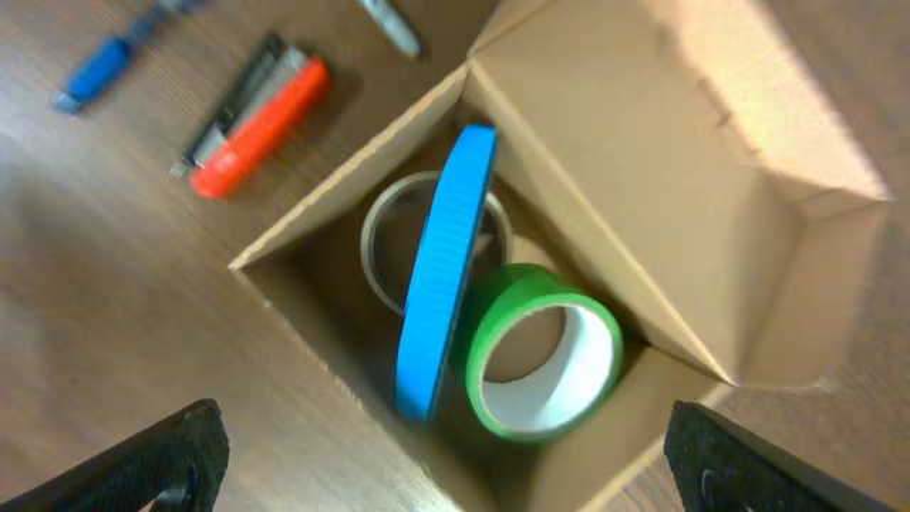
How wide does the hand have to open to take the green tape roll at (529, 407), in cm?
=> 8.3 cm
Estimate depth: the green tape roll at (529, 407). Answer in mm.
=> 277 mm
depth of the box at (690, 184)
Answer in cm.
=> 23.6 cm
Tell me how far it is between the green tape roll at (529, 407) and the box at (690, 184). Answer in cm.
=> 15.4 cm
